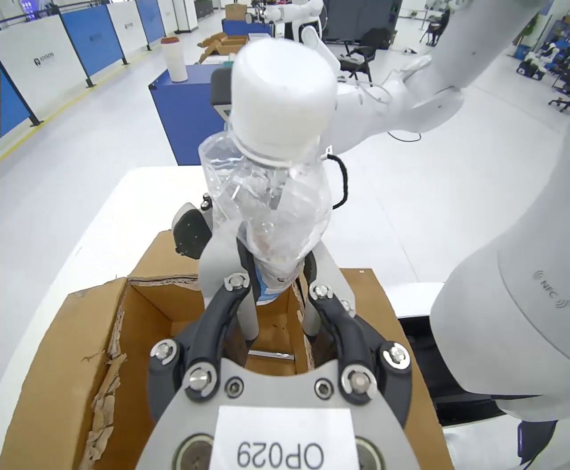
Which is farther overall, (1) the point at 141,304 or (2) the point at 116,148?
(2) the point at 116,148

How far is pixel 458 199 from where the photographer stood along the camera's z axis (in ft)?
5.212

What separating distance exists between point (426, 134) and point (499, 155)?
0.739 metres

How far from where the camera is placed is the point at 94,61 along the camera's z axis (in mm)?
3113

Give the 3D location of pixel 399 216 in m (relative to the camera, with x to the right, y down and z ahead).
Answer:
(0.868, -0.164, 1.493)

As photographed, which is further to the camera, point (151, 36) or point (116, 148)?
point (151, 36)

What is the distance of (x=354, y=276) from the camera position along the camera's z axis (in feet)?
0.984

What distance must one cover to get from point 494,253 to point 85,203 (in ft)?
7.042

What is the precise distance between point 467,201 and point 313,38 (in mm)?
1856

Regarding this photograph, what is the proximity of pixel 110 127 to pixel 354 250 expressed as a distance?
281.6cm

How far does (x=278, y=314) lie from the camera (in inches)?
15.92

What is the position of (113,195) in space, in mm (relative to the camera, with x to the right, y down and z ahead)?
(-498, -133, 631)

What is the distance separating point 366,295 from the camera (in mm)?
281

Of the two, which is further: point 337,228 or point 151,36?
point 151,36

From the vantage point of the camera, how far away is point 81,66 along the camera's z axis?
2.887 meters

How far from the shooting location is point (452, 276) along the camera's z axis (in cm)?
32.1

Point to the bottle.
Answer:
(272, 213)

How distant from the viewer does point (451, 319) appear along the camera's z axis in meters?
0.308
